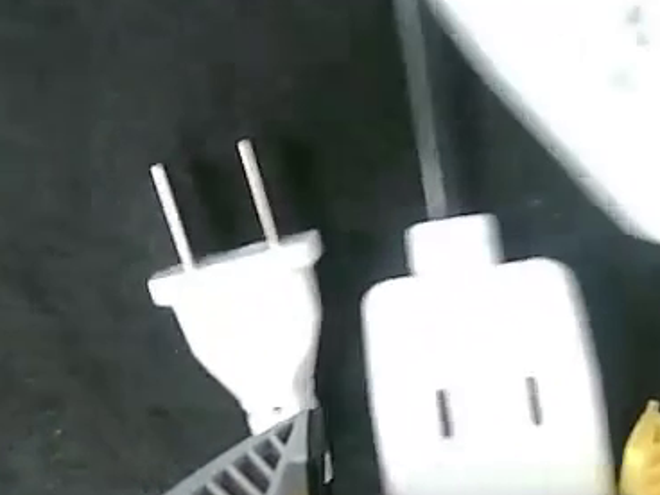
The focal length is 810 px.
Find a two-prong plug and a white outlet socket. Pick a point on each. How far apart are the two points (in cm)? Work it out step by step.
Two-prong plug: pixel (246, 312), depth ≈ 11.9 cm
White outlet socket: pixel (486, 483), depth ≈ 10.8 cm
Difference in the image plane ≈ 4.0 cm
Depth difference = 11.9 − 10.8 = 1.1 cm
Total distance = √(difference in the image plane² + depth difference²) = √(4.0² + 1.1²) = 4.1 cm
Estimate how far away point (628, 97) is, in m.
0.109
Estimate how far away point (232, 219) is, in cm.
12.9
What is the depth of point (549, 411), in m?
0.107
